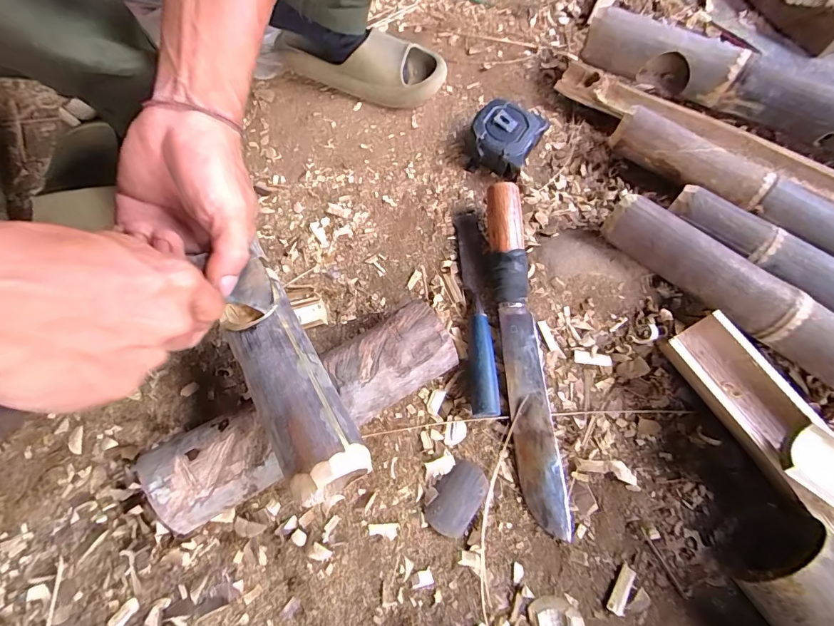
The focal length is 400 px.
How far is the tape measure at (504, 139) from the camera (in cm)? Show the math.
Edge pixels: (519, 105), (490, 172)
Real size ≈ 8.9 cm
Size in the image = √((519 − 490)² + (172 − 105)²) = 73 px
Depth = focal length × real size ÷ size in the image = 400 × 8.9 ÷ 73 = 48.8 cm
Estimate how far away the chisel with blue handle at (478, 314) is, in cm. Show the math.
Edge pixels: (465, 209), (487, 417)
Real size ≈ 21.9 cm
Size in the image = √((487 − 465)² + (417 − 209)²) = 209 px
Depth = focal length × real size ÷ size in the image = 400 × 21.9 ÷ 209 = 41.9 cm
